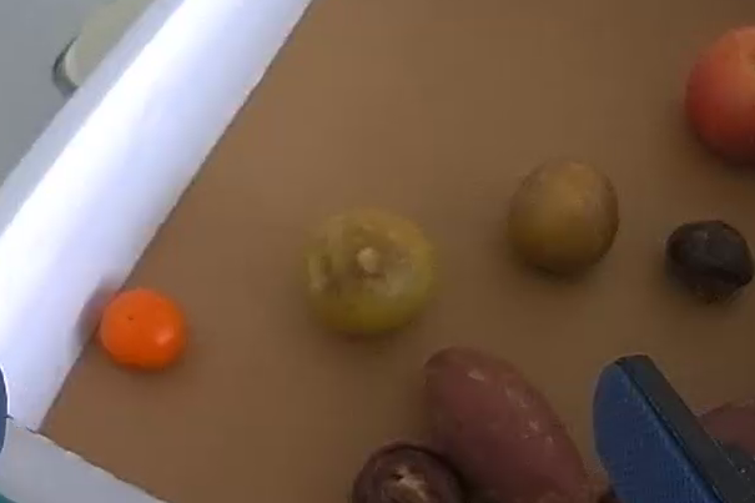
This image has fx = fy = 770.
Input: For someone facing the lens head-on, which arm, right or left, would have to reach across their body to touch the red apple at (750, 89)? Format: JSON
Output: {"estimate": "right"}
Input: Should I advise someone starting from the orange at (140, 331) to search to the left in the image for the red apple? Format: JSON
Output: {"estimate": "no"}
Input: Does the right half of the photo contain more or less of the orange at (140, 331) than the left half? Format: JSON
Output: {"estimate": "less"}
